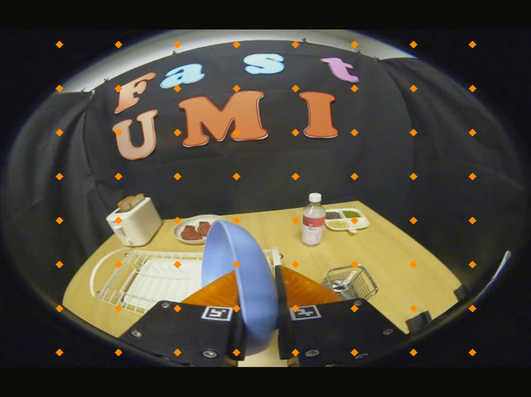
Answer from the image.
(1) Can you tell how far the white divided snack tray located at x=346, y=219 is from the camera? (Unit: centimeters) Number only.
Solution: 57.6
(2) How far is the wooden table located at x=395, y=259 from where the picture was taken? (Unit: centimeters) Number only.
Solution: 36.4
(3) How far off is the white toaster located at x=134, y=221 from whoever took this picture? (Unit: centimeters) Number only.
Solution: 48.8
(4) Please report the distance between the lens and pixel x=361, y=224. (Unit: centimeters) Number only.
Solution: 53.5
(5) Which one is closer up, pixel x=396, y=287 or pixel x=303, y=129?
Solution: pixel x=396, y=287
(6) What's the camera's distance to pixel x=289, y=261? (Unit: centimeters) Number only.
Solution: 43.0
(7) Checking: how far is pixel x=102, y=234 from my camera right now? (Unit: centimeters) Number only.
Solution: 72.6
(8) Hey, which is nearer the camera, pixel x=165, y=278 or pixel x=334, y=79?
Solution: pixel x=165, y=278
